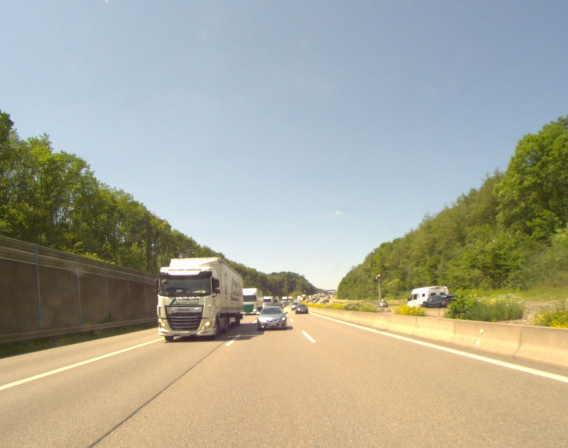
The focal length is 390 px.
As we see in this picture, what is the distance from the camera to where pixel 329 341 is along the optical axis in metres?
15.7

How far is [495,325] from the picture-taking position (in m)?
12.2

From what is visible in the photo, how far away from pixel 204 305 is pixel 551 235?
52251 millimetres

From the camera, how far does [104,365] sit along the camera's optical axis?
429 inches

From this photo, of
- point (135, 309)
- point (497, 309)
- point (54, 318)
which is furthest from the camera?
point (135, 309)

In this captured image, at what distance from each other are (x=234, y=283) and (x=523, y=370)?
1917 cm

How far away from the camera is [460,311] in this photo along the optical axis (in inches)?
533

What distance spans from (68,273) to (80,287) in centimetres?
153

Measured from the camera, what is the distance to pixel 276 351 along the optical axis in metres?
12.9

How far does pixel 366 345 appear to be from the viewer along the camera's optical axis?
45.3 feet

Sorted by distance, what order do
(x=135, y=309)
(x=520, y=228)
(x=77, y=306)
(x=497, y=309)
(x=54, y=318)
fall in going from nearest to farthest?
(x=497, y=309) < (x=54, y=318) < (x=77, y=306) < (x=135, y=309) < (x=520, y=228)

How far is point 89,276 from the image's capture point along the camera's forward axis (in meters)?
24.2

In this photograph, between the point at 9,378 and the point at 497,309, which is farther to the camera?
the point at 497,309

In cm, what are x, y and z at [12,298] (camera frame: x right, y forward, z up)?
(-1216, 1665, -333)

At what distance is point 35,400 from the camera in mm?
6679

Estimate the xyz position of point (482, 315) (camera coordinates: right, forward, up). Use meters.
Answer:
(6.40, 12.46, -2.98)

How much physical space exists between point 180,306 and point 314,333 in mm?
7375

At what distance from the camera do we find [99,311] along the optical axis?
24.7 meters

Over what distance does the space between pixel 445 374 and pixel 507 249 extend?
5697 cm

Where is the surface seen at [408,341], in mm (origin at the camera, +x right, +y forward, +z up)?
(4826, 14617, -4569)

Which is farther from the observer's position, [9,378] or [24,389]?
[9,378]

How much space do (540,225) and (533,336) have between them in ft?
186

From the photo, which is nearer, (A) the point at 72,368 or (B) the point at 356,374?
(B) the point at 356,374
